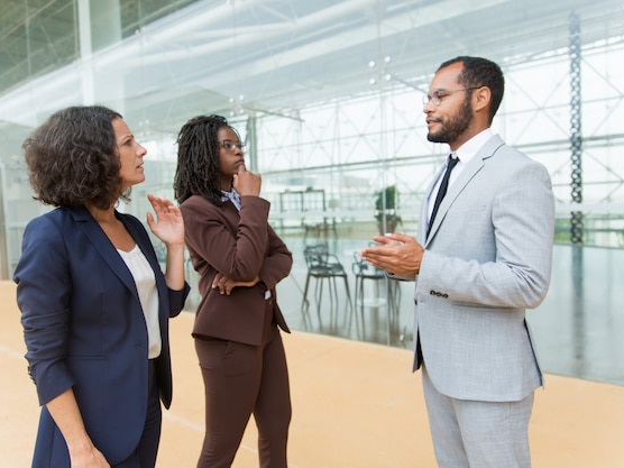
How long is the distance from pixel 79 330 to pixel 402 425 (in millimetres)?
2123

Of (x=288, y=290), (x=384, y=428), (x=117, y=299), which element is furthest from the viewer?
(x=288, y=290)

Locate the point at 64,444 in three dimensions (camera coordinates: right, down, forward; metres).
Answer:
(-0.58, 0.49, 1.09)

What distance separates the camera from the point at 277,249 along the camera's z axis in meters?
1.86

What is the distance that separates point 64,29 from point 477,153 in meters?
9.82

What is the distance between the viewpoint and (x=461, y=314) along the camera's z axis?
50.2 inches

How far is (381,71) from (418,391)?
291cm

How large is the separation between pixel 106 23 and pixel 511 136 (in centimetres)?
692

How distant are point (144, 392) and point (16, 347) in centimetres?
428

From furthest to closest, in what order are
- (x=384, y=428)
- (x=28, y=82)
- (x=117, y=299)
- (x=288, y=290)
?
(x=28, y=82) > (x=288, y=290) > (x=384, y=428) > (x=117, y=299)

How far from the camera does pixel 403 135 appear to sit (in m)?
4.43

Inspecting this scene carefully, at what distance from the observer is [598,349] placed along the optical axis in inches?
145

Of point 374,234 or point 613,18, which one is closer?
point 613,18

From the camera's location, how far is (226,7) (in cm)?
577

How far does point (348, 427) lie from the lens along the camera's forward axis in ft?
8.88

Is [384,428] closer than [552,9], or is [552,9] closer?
[384,428]

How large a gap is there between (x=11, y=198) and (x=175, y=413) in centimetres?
891

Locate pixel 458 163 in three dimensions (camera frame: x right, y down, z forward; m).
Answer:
(0.43, -0.21, 1.38)

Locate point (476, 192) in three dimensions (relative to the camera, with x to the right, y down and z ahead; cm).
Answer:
(42, -11, 122)

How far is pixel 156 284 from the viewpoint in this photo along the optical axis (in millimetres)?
1321

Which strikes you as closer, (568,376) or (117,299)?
(117,299)

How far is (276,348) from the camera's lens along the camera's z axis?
5.75 feet

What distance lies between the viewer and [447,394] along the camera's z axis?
1.29m
